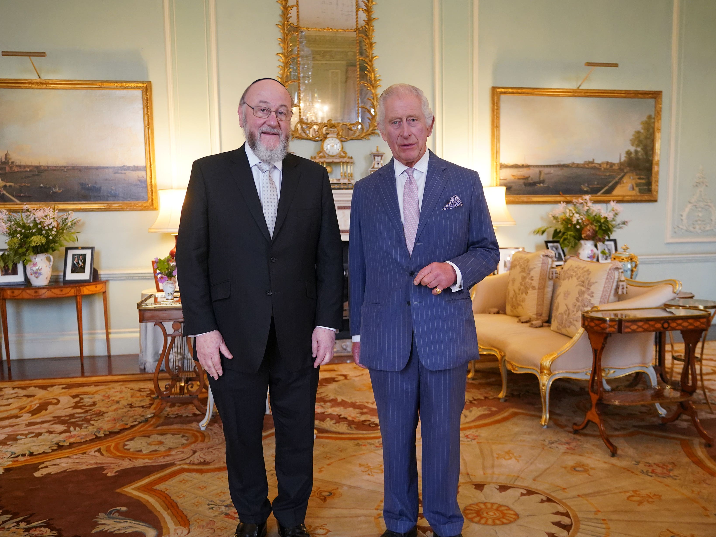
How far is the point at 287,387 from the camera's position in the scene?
2.18 m

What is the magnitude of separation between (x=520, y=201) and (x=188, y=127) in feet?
12.6

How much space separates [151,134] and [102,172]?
2.14 ft

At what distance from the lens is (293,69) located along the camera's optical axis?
5902 millimetres

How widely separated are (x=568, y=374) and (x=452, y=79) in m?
3.87

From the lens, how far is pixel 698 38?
268 inches

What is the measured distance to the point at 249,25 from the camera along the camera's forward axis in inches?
230

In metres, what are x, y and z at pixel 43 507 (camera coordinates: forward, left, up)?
(2.54, 1.48, -1.13)

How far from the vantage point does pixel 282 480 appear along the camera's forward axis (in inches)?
86.8

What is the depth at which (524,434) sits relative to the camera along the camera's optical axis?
3449mm

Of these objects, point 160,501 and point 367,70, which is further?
point 367,70

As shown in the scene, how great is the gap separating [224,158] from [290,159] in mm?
259

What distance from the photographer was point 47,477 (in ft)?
9.40

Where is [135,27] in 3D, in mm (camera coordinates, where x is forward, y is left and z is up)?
(5679, 2329, 2527)

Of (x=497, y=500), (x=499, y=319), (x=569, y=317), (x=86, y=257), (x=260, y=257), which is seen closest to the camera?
(x=260, y=257)

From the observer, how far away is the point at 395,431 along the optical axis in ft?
6.94

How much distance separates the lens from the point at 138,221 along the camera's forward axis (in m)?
5.79

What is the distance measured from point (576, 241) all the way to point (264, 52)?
3975 millimetres

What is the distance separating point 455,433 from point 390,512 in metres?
0.41

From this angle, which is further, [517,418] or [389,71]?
[389,71]

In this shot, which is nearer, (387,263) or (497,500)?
(387,263)

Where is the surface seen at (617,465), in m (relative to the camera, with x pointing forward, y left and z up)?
(2.99, -1.39, -1.06)

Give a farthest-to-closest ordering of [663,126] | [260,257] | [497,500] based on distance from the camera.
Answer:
[663,126] > [497,500] > [260,257]
